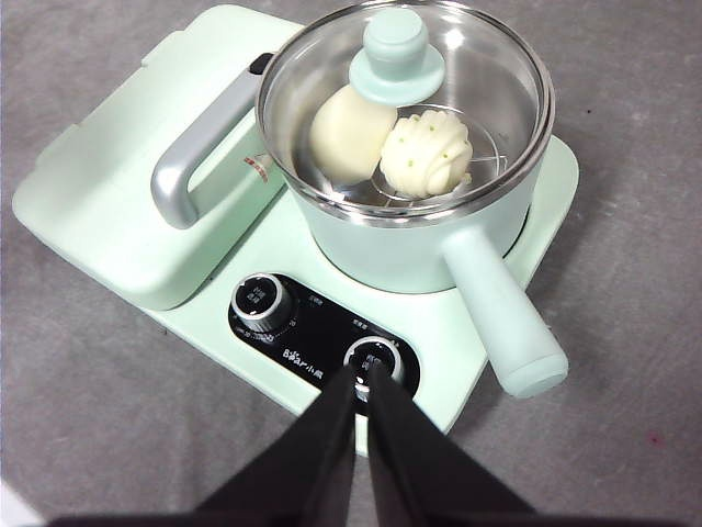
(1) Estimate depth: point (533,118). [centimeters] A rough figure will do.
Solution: 27 centimeters
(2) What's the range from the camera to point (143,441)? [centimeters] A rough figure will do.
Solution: 35 centimeters
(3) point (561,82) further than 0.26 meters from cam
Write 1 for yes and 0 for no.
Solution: 1
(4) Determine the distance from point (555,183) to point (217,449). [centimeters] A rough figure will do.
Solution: 29 centimeters
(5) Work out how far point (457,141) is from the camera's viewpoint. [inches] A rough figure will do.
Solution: 11 inches
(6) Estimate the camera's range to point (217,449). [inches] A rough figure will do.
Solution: 13 inches
